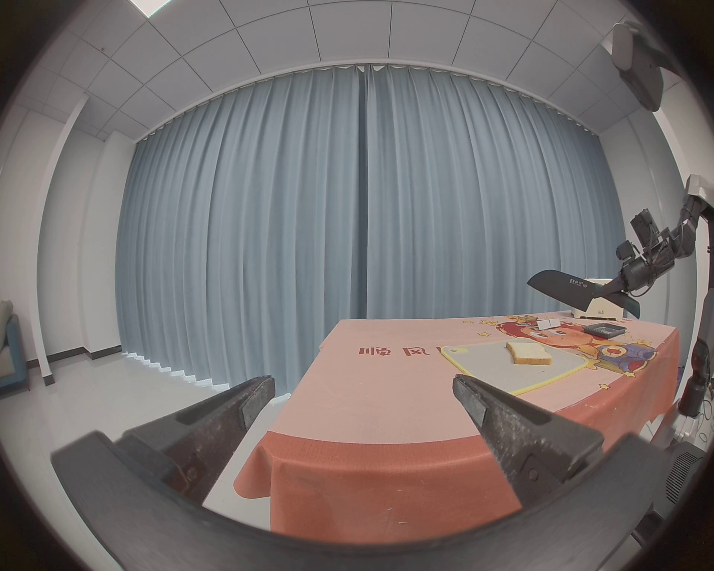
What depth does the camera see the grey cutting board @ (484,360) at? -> Estimated at 30.0 cm.
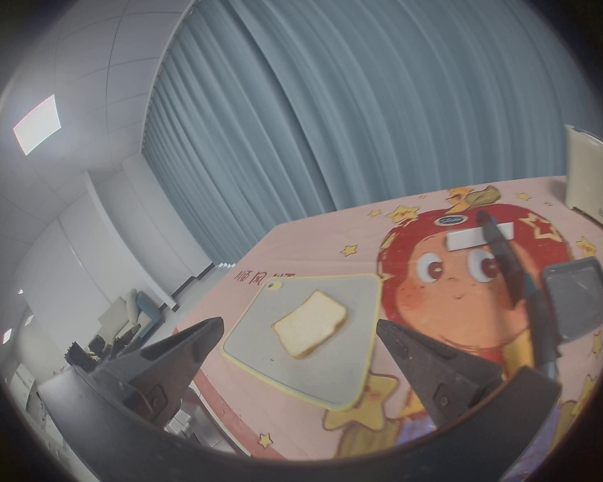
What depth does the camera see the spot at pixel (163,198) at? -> Estimated at 249.2 cm.
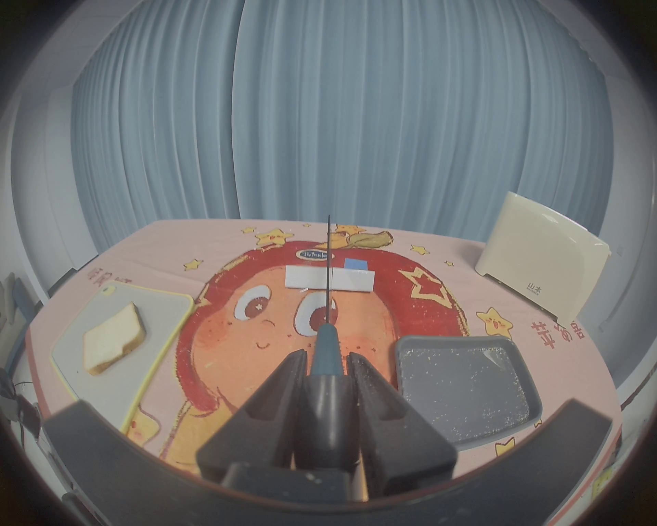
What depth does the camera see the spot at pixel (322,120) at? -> Estimated at 67.0 cm.
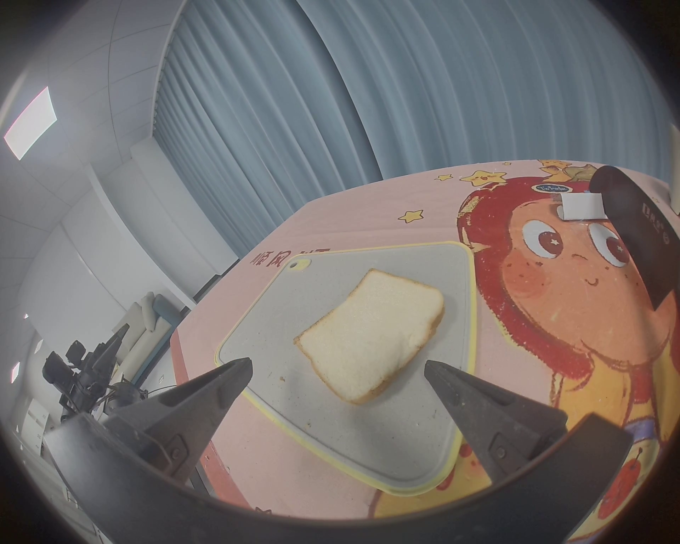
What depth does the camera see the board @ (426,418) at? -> Estimated at 7.5 cm.
